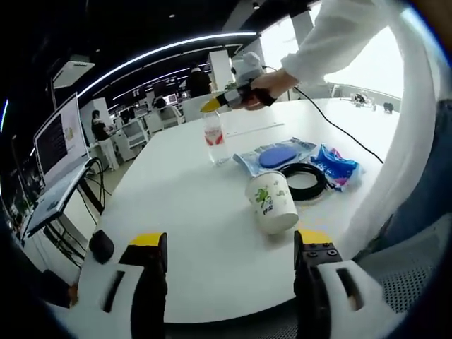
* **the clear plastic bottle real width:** 5 cm.
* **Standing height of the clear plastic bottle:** 14 cm.
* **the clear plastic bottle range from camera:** 39 cm.
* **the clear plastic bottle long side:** 14 cm.
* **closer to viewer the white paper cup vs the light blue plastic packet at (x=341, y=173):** The white paper cup.
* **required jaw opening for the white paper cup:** 6 cm.
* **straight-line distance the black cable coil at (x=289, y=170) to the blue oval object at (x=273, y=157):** 7 cm.
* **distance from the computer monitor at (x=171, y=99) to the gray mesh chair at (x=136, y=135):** 128 cm.
